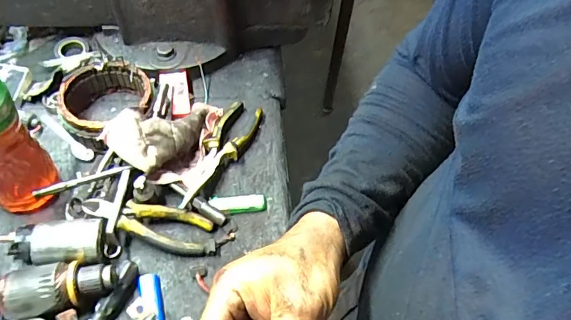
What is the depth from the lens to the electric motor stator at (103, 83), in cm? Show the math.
Edges: (57, 96), (150, 96)
Physical span across the view ~ 13.7 cm
Span in pixels = 150 - 57 = 93 px
Focal length ~ 440 px
Depth = focal length * physical span / span in pixels = 440 * 13.7 / 93 = 64.8 cm
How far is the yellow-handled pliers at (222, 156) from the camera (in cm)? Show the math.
Edges: (262, 118), (178, 208)
Physical span across the view ~ 17.5 cm
Span in pixels = sqrt((262 - 178)**2 + (208 - 118)**2) = 123 px
Depth = focal length * physical span / span in pixels = 440 * 17.5 / 123 = 62.6 cm
